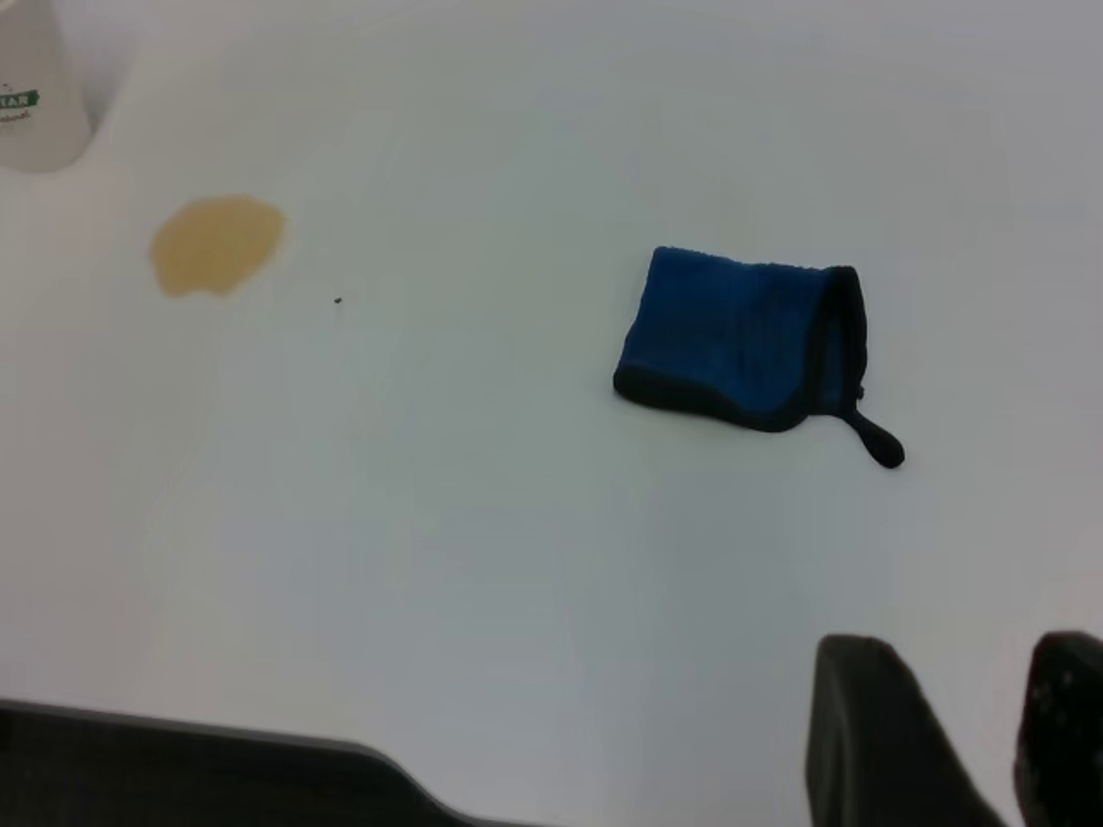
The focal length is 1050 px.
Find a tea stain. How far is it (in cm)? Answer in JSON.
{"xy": [216, 242], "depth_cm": 62.2}
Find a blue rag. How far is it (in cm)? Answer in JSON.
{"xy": [752, 345], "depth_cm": 57.2}
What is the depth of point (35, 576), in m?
0.51
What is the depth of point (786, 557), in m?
0.51
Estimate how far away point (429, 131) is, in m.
0.67
